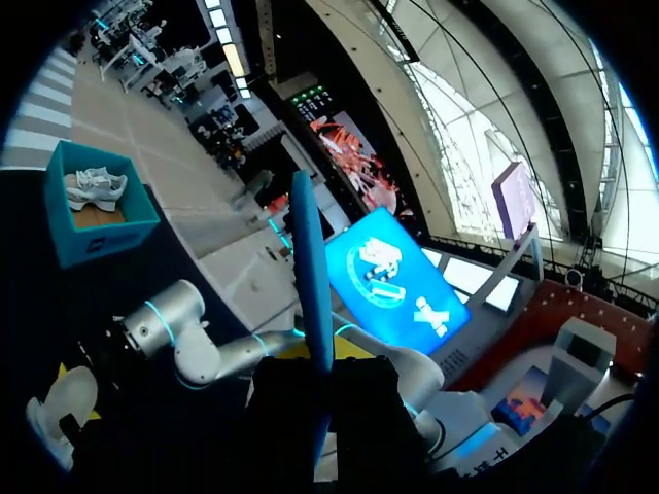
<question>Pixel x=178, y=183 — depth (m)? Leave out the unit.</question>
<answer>2.86</answer>
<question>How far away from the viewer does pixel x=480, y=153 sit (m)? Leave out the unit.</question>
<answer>4.13</answer>
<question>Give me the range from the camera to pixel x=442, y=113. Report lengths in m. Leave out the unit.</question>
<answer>4.62</answer>
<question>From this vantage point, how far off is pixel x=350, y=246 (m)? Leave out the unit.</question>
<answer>1.52</answer>
